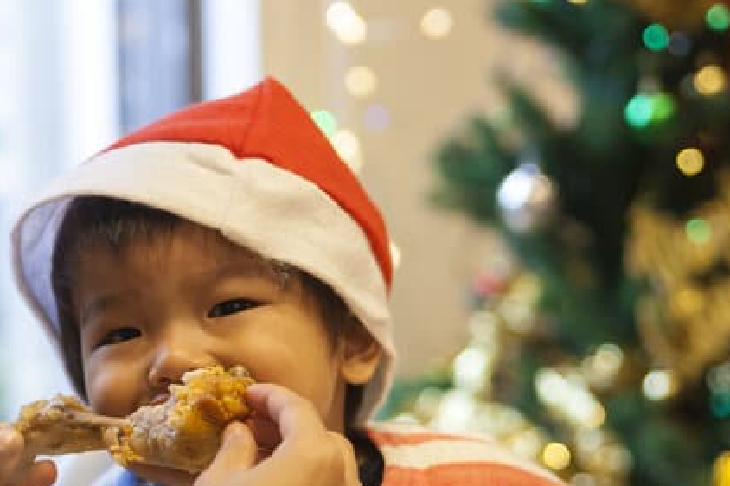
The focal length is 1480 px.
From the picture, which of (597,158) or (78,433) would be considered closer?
(78,433)

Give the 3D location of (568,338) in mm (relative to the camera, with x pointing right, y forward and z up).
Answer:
(328, 2396, -154)

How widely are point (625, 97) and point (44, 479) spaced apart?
4.72ft

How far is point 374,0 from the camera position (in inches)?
98.9

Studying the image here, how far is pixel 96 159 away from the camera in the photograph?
43.9 inches

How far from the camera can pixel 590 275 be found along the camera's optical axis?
2355mm

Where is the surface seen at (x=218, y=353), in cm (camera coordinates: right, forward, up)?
(-11, 106, -8)

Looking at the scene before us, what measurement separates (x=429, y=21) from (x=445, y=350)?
1.92 feet

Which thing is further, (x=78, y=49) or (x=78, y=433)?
(x=78, y=49)

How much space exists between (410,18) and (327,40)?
0.61 feet

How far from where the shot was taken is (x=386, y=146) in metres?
2.54

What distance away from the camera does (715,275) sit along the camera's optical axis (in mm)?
2356

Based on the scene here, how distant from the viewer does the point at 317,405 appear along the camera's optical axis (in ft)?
3.69

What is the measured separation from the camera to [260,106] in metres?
1.15

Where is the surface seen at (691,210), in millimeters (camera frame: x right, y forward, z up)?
(508, 2331, 51)

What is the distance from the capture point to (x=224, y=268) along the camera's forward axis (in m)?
1.08

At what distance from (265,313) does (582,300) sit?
4.29 ft

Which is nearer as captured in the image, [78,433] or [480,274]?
[78,433]

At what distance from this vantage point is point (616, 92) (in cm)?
229

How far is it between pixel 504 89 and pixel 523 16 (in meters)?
0.12

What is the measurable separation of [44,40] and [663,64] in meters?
0.95
